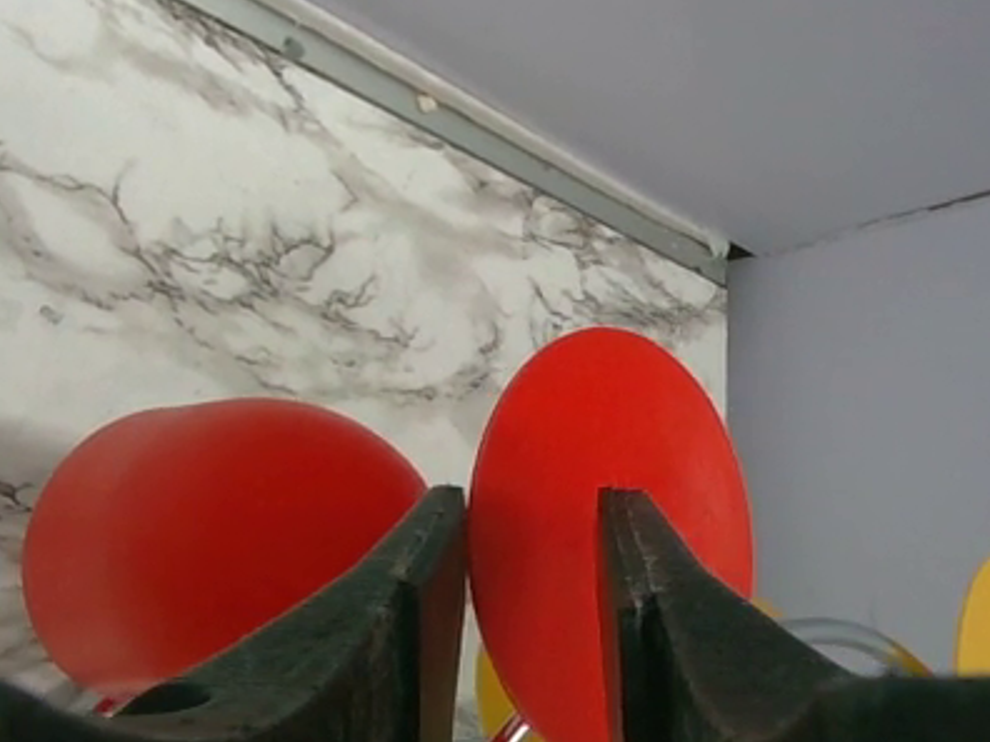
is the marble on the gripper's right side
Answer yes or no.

no

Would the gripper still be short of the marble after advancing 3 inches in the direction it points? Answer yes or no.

yes

